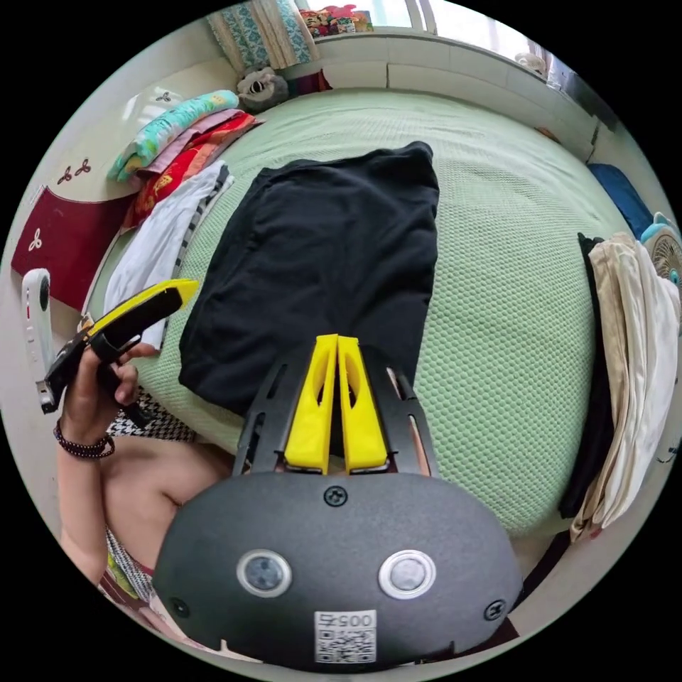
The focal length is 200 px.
Operator: which one closer to camera, point [199, 224] or point [498, 293]?
Robot: point [498, 293]
Operator: For this image, determine the depth of point [229, 284].
Robot: 0.229 m
Operator: Is point [270, 358] nearer to the camera than point [254, 258], or the other way round?
Robot: point [270, 358]
Operator: Tell me the distance between the camera and point [451, 361].
Robot: 0.171 m
Operator: What depth would a depth sensor at the camera report for point [506, 421]?
Robot: 0.144 m
Operator: Point [506, 421] and point [254, 258]: distance?
Robot: 0.343 m
